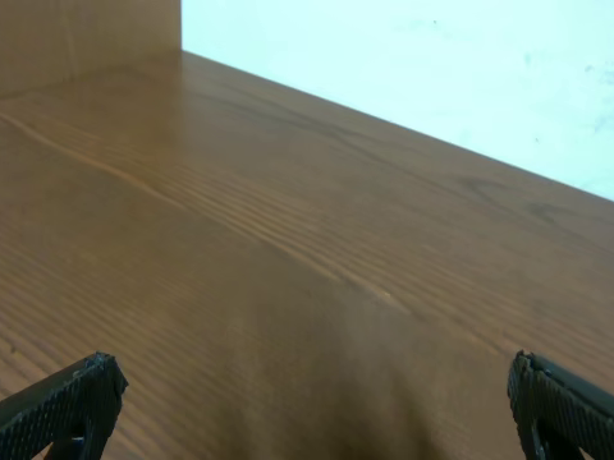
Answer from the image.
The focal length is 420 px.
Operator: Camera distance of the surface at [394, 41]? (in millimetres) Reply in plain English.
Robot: It's about 565 millimeters away.
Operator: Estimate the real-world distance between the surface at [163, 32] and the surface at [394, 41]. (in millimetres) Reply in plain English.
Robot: It comes to 378 millimeters.
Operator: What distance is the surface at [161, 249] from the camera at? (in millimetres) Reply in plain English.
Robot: Depth: 337 millimeters.
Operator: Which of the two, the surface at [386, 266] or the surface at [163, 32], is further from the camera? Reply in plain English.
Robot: Farther: the surface at [163, 32]
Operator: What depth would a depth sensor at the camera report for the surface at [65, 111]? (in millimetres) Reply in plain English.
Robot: It's 490 millimeters away.
